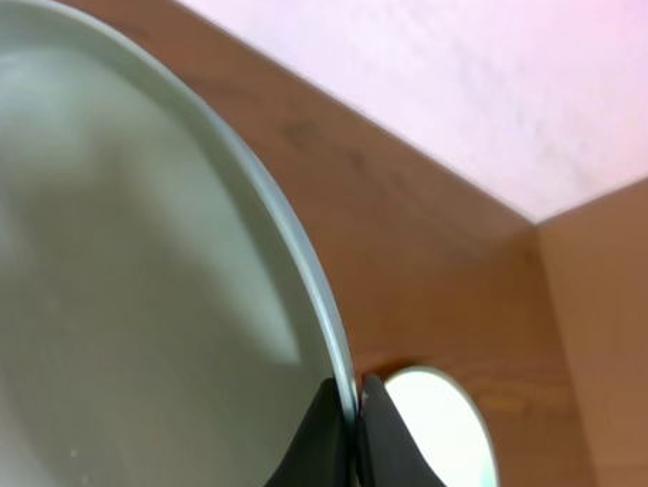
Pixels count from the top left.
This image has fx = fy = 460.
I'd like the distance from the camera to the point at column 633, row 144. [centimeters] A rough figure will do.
About 64 cm.
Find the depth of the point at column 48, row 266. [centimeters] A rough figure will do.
About 14 cm.
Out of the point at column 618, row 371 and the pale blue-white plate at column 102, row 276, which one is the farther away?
The point at column 618, row 371.
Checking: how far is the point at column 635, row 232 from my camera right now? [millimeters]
About 672 mm.
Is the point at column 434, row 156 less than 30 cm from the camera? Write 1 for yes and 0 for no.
0
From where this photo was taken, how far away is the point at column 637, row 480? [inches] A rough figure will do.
About 23 in.
